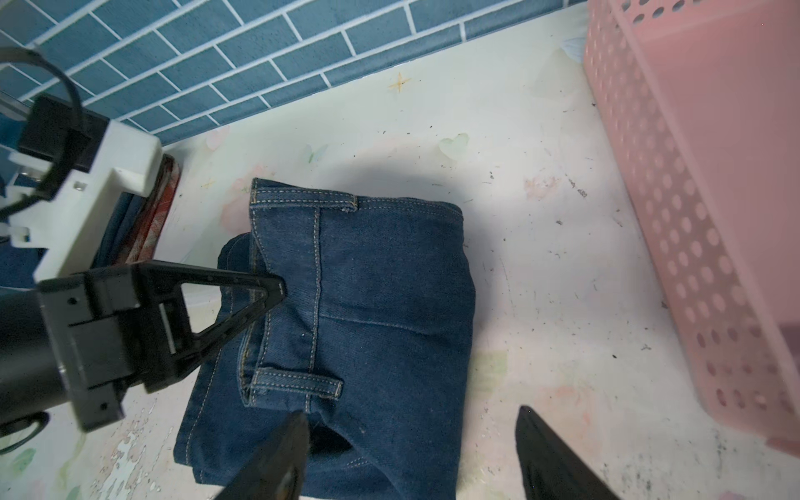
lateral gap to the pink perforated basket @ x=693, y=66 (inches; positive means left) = -10.1
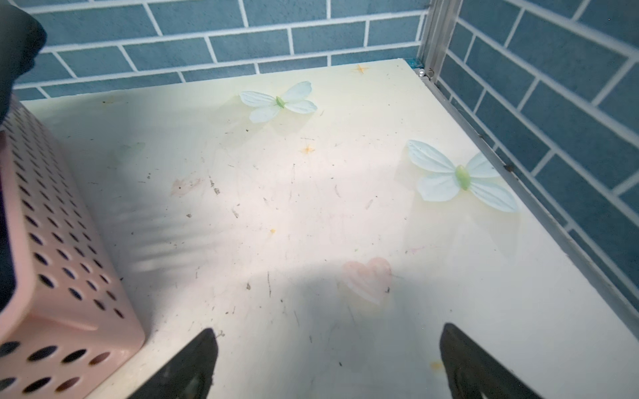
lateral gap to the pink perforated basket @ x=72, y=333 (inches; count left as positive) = 4.5
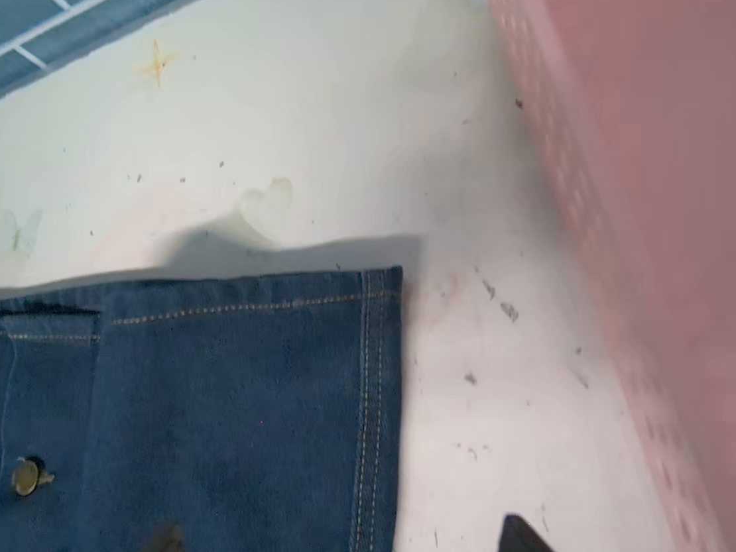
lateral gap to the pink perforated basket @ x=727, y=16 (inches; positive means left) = -6.5
